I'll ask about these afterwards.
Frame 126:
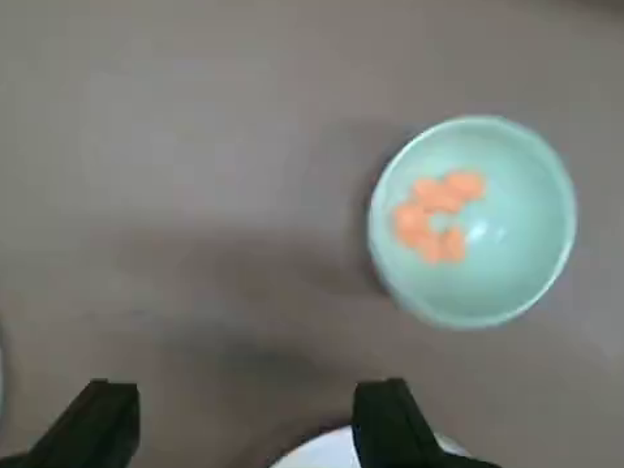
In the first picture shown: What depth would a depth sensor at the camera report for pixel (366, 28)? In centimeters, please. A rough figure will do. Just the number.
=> 34
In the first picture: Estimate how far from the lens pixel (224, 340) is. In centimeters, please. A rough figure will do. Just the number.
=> 34
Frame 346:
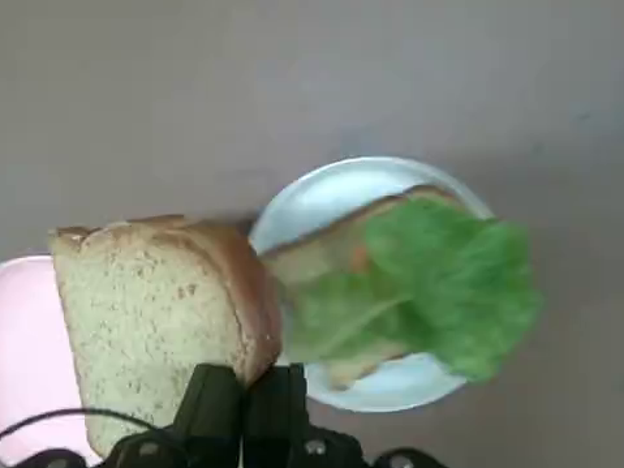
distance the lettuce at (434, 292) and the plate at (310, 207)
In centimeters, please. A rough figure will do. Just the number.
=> 10
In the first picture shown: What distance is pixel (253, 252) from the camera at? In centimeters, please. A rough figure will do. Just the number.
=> 34
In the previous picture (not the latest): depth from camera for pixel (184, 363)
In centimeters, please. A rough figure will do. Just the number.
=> 34
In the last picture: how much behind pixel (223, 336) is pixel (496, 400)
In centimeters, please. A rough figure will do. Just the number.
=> 24
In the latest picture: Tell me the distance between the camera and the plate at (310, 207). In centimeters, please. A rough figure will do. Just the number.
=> 37
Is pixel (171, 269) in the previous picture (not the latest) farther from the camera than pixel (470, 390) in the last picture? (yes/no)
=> No.
